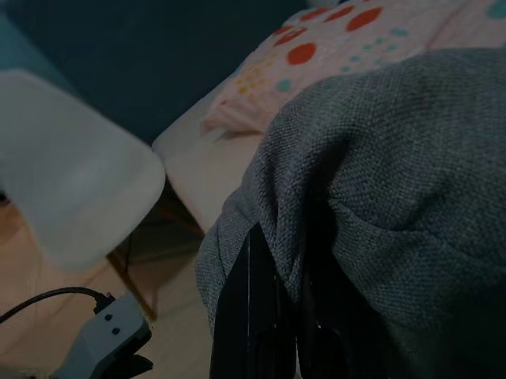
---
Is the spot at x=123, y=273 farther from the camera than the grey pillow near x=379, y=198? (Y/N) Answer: Y
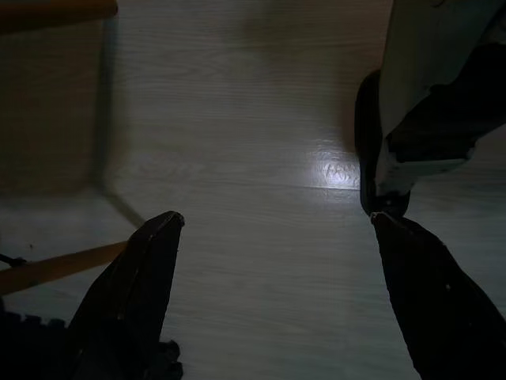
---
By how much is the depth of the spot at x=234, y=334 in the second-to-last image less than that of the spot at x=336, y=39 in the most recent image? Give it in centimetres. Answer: 37.4
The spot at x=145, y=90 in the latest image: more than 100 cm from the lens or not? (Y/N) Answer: N
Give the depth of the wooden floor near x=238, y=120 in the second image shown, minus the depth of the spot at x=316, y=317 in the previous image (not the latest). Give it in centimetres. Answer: 43.1
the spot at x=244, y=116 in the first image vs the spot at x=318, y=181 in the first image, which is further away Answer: spot at x=244, y=116 in the first image
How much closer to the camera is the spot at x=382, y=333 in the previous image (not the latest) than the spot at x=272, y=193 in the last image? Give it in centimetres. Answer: 44.6
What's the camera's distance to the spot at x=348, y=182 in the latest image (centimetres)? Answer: 49.5
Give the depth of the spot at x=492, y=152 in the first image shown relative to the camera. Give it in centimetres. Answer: 6.0
